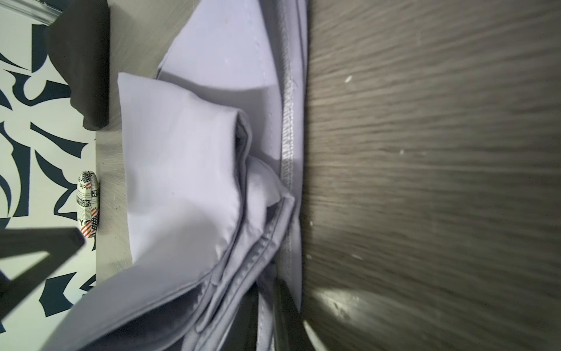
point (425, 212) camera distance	6 cm.
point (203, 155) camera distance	11 cm.
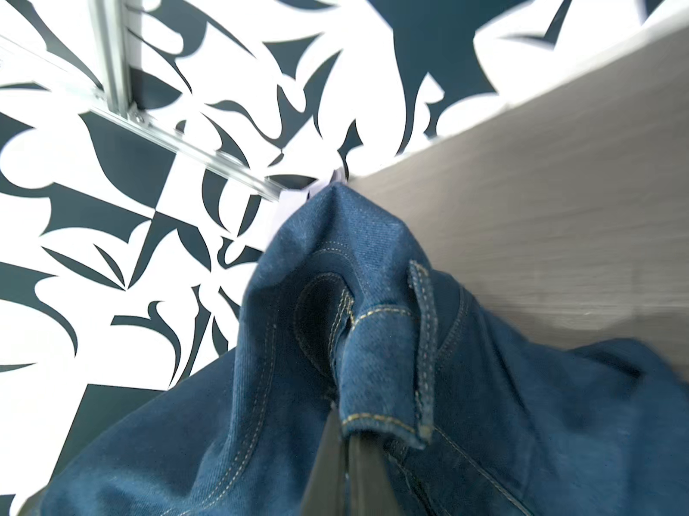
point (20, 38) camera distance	48 cm.
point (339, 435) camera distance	8 cm.
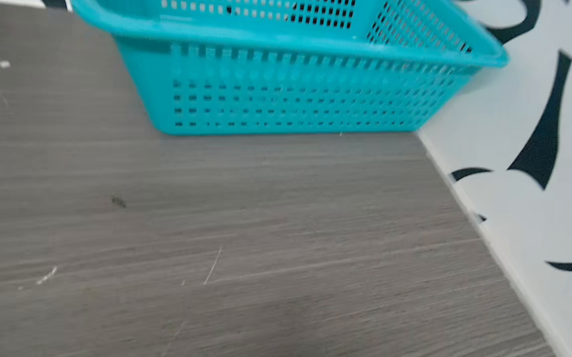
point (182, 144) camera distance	30 cm.
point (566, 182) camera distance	28 cm.
